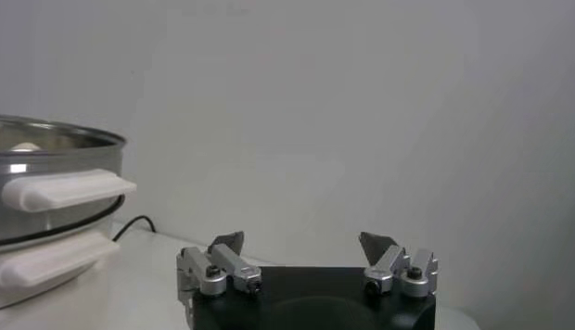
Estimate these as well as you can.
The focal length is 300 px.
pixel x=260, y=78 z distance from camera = 56.7cm
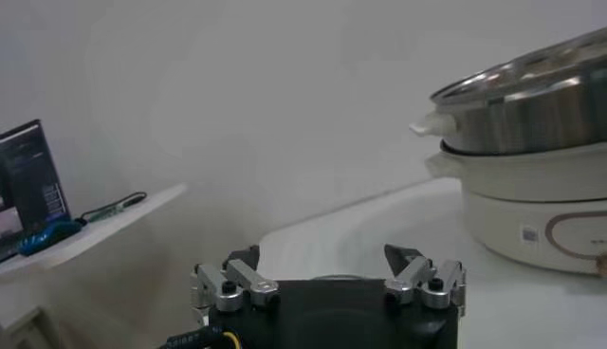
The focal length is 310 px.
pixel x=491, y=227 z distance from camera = 38.1cm
